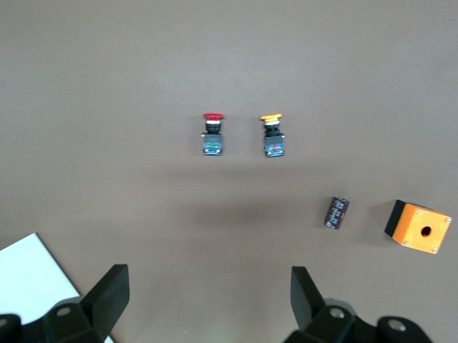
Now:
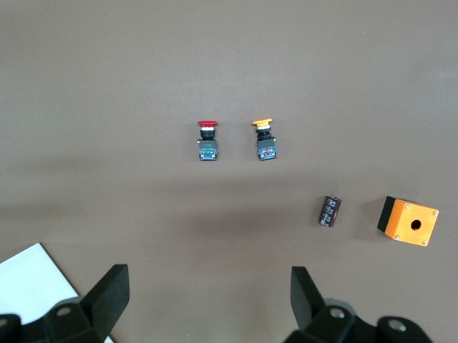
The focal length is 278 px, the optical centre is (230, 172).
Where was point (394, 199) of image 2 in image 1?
[404, 203]
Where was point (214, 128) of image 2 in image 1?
[220, 122]
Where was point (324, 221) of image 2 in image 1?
[330, 223]
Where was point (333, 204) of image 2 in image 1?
[341, 205]
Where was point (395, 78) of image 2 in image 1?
[414, 76]
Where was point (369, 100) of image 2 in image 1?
[385, 98]
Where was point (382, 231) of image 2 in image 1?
[390, 235]
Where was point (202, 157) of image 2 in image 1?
[207, 152]
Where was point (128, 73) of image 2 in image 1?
[131, 60]
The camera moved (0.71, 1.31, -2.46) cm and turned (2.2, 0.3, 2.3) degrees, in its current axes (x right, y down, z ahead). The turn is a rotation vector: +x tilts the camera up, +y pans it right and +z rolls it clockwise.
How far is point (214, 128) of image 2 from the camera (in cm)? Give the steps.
Same point in image 1: (220, 122)
Lens distortion: small
Without the rotation = (220, 122) rotated by (-2.2, -0.3, -2.3) degrees = (217, 133)
Parallax in y = 133 − 128 = 5 px, too small to triangulate
Depth by eye ≈ 57.1 cm
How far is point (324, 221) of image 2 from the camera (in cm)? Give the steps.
Same point in image 1: (330, 223)
Lens distortion: small
Without the rotation = (330, 223) rotated by (-2.2, -0.3, -2.3) degrees = (331, 230)
Parallax in y = 230 − 221 = 9 px, too small to triangulate
Depth by eye ≈ 58.1 cm
